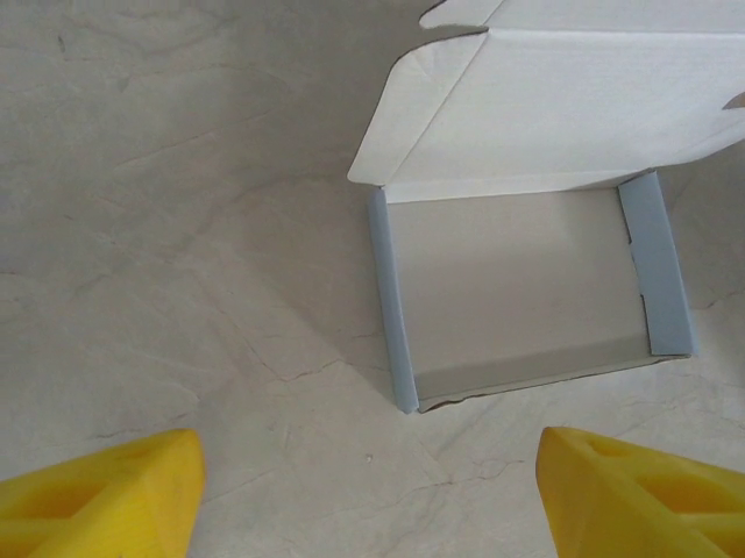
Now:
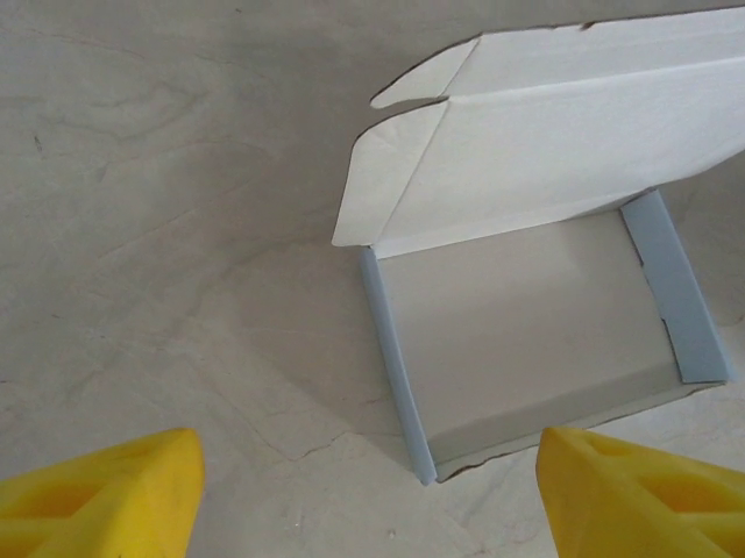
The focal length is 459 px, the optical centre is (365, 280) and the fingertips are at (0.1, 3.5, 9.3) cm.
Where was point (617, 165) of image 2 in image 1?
[625, 136]
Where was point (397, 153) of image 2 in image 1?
[430, 84]
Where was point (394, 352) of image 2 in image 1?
[392, 291]
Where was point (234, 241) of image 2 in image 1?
[249, 168]
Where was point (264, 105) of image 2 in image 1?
[291, 38]
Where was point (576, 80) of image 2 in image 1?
[610, 31]
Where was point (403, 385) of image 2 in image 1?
[397, 323]
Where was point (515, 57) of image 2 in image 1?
out of view
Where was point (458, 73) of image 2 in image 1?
[501, 4]
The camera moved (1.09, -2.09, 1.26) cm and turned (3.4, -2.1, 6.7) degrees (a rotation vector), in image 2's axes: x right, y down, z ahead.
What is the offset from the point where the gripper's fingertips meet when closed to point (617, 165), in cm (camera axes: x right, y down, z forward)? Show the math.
In image 1: (625, 136)
Lens distortion: small
With the camera's turn undone = (625, 136) rotated by (-3.4, 2.1, -6.7) degrees = (625, 133)
Disparity in y = 133 − 165 = -32 px
Pixels from centre = 133 − 280 = -147 px
Depth = (focal length × move down − pixels from centre × move ahead) ÷ disparity = (459 × (-2.09) − (-147) × 1.26) ÷ (-32) = (-959.31 − (-185.22)) ÷ (-32) = -774.09 ÷ (-32) = 24.2 cm
Right of the camera = (x − centre x) × depth ÷ focal length = (617 − 365) × 24.2 ÷ 459 = 13.3 cm
Down from the camera = (y − centre y) × depth ÷ focal length = (165 − 280) × 24.2 ÷ 459 = -6.1 cm
Offset = (right, down, depth) − fingertips = (13.3, -6.1, 24.2) − (0.1, 3.5, 9.3) = (13.2, -9.6, 14.9) cm
Is that point where the fingertips would close? no
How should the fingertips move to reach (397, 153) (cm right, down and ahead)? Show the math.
In image 1: (430, 84)
Lens distortion: small
With the camera's turn undone = (430, 84) rotated by (-3.4, 2.1, -6.7) degrees = (424, 107)
Disparity in y = 107 − 153 = -46 px
Pixels from centre = 107 − 280 = -173 px
Depth = (focal length × move down − pixels from centre × move ahead) ÷ disparity = (459 × (-2.09) − (-173) × 1.26) ÷ (-46) = (-959.31 − (-217.98)) ÷ (-46) = -741.33 ÷ (-46) = 16.1 cm
Right of the camera = (x − centre x) × depth ÷ focal length = (397 − 365) × 16.1 ÷ 459 = 1.1 cm
Down from the camera = (y − centre y) × depth ÷ focal length = (153 − 280) × 16.1 ÷ 459 = -4.5 cm
Offset = (right, down, depth) − fingertips = (1.1, -4.5, 16.1) − (0.1, 3.5, 9.3) = (1.0, -8.0, 6.8) cm
Is that point where the fingertips would close? no
